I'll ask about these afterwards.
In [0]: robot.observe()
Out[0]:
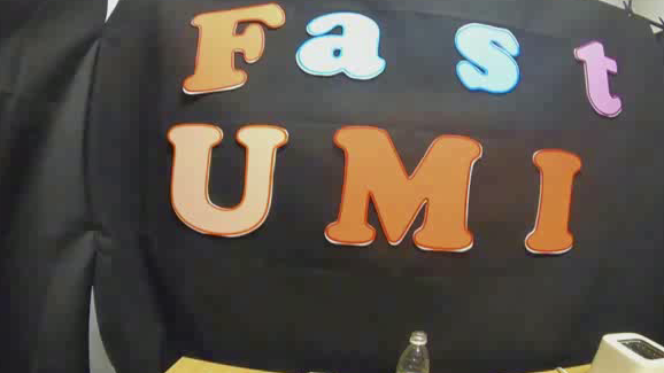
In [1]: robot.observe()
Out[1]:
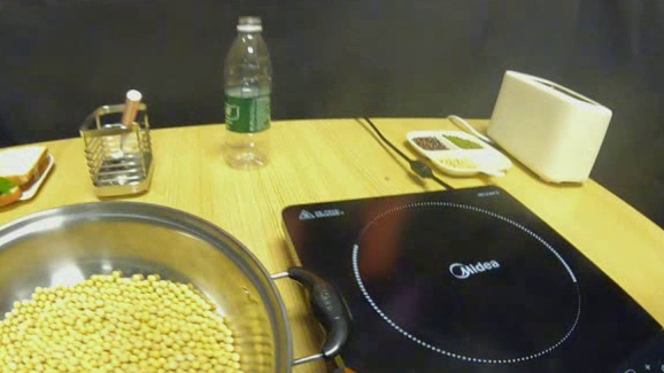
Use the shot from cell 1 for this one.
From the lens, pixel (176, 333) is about 22 centimetres away.
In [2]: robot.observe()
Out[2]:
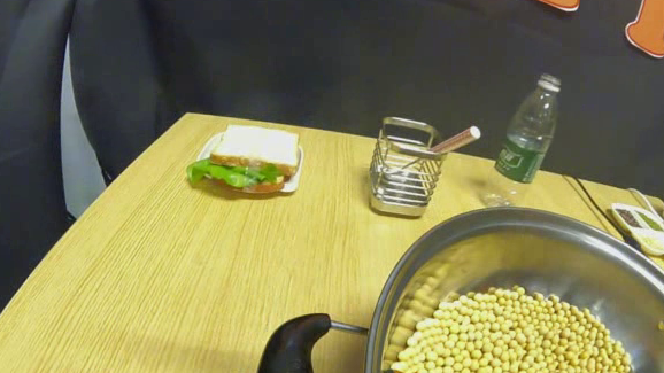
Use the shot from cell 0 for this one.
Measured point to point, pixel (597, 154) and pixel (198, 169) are 105 centimetres apart.
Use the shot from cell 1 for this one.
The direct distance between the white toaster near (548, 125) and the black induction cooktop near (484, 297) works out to 39 centimetres.
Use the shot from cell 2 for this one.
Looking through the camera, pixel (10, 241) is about 51 centimetres away.
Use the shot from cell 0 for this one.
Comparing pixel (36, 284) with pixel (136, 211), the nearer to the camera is pixel (36, 284).
